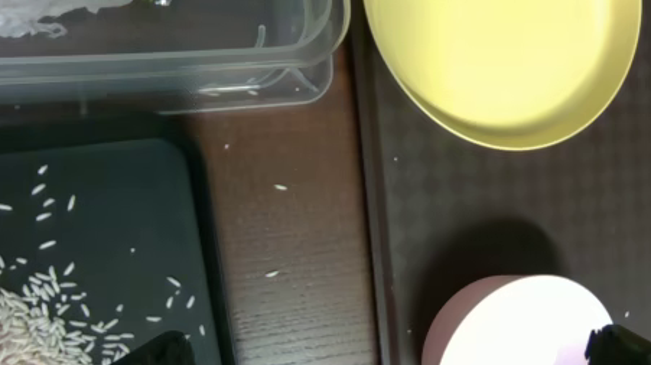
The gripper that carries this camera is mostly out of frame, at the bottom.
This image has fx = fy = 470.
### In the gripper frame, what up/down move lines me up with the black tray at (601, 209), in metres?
0.083 down

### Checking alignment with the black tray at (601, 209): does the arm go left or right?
right

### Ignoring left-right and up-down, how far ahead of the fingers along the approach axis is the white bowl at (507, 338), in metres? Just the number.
0.144

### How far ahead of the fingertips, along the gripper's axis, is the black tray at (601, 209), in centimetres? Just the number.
21.3

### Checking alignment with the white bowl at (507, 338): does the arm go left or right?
right

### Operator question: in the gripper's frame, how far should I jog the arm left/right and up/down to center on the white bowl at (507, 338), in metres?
0.073 right, then 0.134 down

